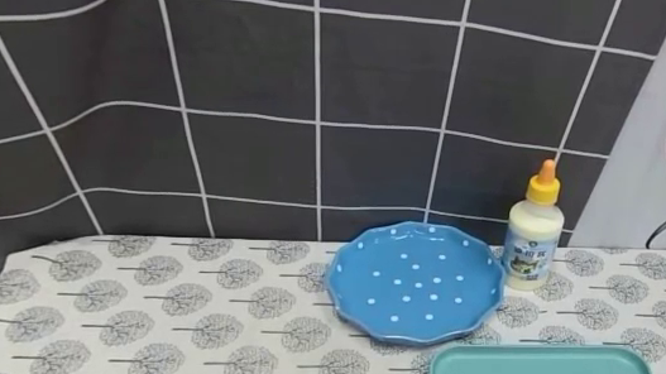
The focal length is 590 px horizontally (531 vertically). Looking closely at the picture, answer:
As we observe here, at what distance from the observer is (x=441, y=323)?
0.60 m

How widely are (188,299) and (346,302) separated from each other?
16.5 centimetres

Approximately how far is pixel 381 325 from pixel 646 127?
356mm

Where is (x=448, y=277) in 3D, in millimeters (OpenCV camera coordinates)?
(128, 113, 651)

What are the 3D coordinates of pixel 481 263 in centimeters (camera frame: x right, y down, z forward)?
(16.8, 9.7, 65.8)

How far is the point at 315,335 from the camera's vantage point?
0.60 meters

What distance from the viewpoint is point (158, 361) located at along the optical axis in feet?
1.95

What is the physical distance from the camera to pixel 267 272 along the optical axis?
687mm

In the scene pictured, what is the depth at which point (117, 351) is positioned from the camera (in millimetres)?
608

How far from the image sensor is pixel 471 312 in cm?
60.9

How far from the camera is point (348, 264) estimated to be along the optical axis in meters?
0.67

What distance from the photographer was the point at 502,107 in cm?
58.3

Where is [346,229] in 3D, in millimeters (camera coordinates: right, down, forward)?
(16, 57, 719)

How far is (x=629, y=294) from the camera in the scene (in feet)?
2.02
